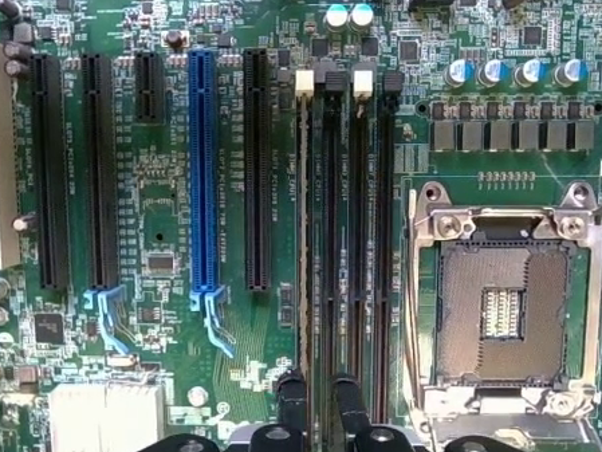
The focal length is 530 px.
Judging by eye, the square metal processor socket located at (503, 311) is 210 mm from the camera.
distance from point (452, 197) to the green motherboard located at (169, 197) is roughly 111 mm
Straight-line distance, the square metal processor socket located at (503, 311) to point (128, 77): 173 mm.
From where the picture was taken, the green motherboard located at (169, 197) is about 207 mm away.
In this image, the depth of point (376, 149) is roughly 205 mm.
The z-distance from the camera to point (452, 197) is 208 mm.
The distance between the lens and point (594, 335) is 212 mm.
Along the camera's viewing axis, point (128, 77) is 204 mm out.
